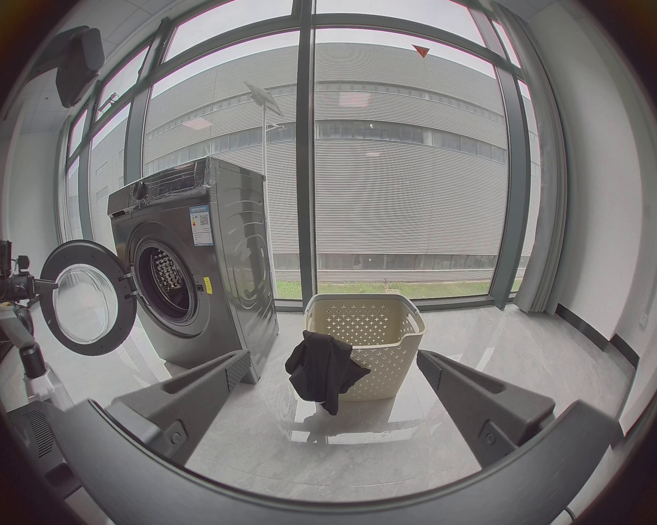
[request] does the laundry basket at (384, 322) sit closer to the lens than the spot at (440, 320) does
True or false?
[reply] true
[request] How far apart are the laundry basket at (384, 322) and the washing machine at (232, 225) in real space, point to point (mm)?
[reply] 683
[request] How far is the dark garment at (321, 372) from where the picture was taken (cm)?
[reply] 45.2
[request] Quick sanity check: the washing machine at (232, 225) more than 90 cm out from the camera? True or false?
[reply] false
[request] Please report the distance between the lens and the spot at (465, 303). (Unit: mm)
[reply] 1121
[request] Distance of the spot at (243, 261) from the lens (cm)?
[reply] 58.3
